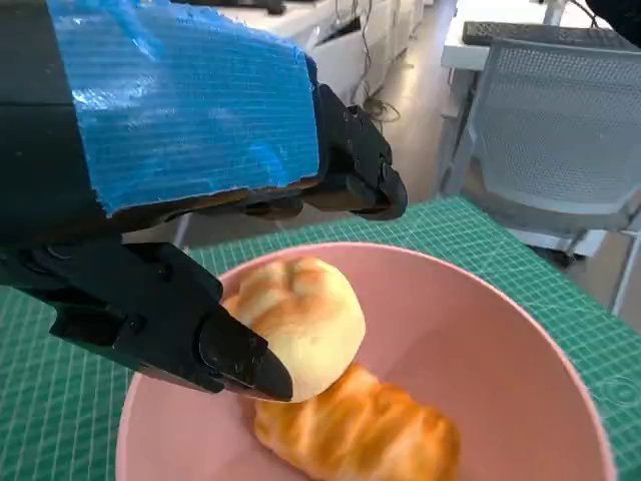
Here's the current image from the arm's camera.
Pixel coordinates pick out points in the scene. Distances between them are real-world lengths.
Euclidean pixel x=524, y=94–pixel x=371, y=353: 0.75 m
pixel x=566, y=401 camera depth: 0.17 m
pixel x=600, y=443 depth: 0.15 m
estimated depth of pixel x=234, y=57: 0.06 m
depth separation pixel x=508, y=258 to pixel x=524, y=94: 0.40 m
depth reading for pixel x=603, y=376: 0.28 m
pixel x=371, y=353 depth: 0.27 m
